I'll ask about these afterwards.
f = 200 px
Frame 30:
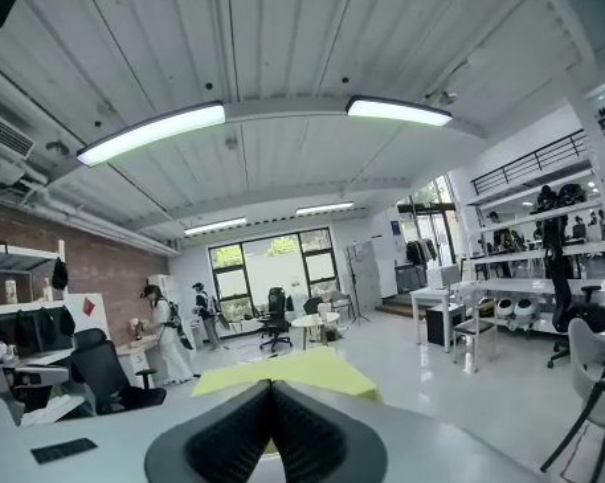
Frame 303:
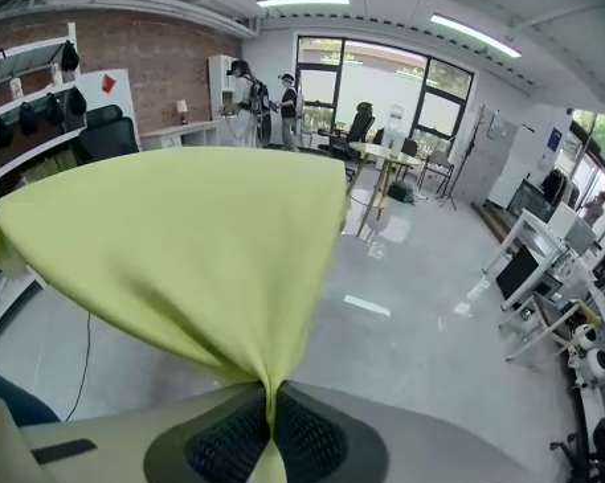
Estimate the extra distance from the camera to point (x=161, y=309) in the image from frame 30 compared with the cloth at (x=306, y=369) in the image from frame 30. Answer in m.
by 2.04 m
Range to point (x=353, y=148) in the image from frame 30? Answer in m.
I'd say 3.95 m.
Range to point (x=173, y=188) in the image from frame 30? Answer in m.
3.56 m or so.
